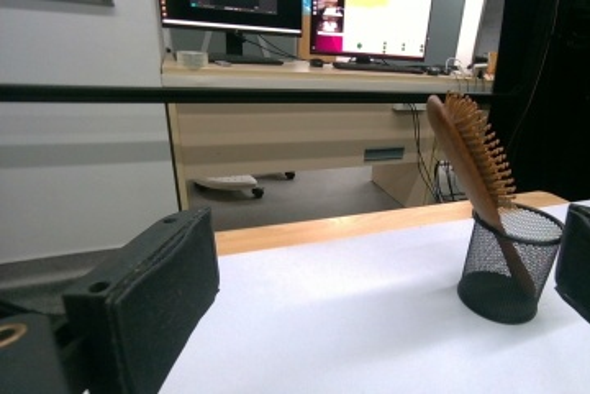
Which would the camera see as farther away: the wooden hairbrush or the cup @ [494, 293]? The cup, it's more distant.
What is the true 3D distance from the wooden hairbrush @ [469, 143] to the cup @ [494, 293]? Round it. I'd say 16 centimetres.
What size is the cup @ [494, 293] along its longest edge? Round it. Roughly 12 centimetres at its longest.
